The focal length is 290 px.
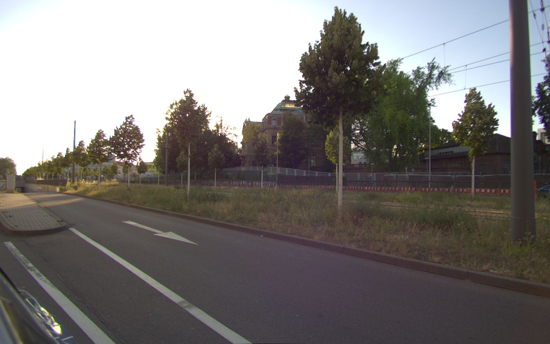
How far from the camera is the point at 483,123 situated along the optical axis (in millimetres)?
16581

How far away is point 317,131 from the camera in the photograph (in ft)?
220

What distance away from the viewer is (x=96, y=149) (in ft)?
96.7

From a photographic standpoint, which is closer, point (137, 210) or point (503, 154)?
point (137, 210)

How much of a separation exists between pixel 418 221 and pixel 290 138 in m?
54.0

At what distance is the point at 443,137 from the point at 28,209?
77426 mm

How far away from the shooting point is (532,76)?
5.26 metres

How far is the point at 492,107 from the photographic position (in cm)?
1724

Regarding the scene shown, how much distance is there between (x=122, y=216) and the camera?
1099 cm

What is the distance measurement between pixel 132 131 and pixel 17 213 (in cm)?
1230

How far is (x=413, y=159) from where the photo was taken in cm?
4702

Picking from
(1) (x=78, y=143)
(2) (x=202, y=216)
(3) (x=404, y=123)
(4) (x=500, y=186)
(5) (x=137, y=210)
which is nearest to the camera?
(2) (x=202, y=216)

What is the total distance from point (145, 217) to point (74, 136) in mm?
40441

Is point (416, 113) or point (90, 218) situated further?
point (416, 113)

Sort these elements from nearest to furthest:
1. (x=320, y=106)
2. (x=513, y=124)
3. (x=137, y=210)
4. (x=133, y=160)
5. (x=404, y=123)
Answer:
(x=513, y=124), (x=320, y=106), (x=137, y=210), (x=133, y=160), (x=404, y=123)

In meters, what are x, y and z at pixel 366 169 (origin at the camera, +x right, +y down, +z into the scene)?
(17.00, -0.21, 50.53)

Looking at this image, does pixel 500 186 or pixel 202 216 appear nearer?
pixel 202 216

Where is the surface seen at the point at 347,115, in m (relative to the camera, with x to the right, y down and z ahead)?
(2.33, -1.63, 8.63)

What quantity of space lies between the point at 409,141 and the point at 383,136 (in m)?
4.28

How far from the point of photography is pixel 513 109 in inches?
215

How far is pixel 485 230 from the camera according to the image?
636 centimetres

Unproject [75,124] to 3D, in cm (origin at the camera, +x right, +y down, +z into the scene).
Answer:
(-2900, -672, 4237)

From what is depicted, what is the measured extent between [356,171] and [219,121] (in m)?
34.0
